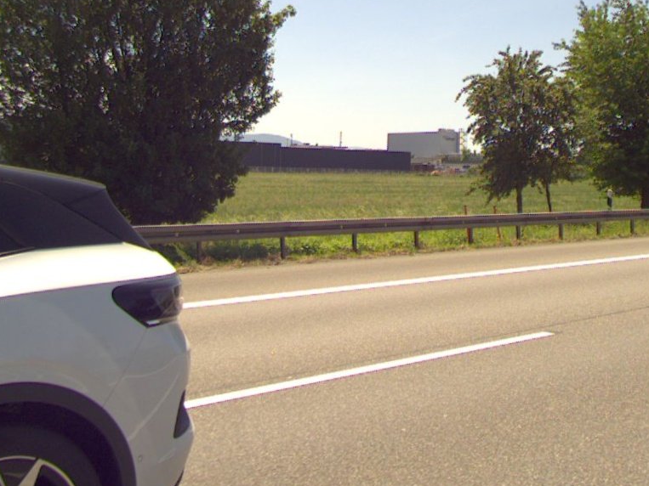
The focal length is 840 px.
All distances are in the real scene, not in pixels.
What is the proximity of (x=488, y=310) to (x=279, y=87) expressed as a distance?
45.5ft

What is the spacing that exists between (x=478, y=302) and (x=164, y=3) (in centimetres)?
1143

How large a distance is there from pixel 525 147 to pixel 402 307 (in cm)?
2532

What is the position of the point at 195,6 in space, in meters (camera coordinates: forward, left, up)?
(20.30, 3.19, 5.60)

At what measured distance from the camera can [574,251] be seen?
17956 millimetres

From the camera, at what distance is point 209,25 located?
811 inches

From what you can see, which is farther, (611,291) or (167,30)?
(167,30)

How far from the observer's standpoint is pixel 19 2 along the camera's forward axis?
61.1 feet

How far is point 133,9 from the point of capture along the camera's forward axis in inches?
732

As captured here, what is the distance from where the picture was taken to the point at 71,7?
1796 centimetres

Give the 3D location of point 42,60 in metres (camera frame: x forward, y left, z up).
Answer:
(18.24, 6.24, 3.88)

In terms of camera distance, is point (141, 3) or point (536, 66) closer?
point (141, 3)

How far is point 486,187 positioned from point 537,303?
81.7ft

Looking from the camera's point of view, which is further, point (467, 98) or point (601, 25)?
point (601, 25)

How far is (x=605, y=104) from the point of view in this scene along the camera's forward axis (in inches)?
1524

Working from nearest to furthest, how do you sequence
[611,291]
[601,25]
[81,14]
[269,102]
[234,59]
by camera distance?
[611,291], [81,14], [234,59], [269,102], [601,25]

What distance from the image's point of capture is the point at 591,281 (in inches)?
496

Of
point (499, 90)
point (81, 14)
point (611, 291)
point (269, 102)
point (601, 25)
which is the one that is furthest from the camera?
point (601, 25)

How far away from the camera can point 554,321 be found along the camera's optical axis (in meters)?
9.04

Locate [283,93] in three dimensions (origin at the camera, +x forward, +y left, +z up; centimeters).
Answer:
(2271, 112, 394)

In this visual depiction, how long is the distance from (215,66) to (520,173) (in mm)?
16349

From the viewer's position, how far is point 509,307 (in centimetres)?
1018

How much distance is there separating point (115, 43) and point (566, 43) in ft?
87.7
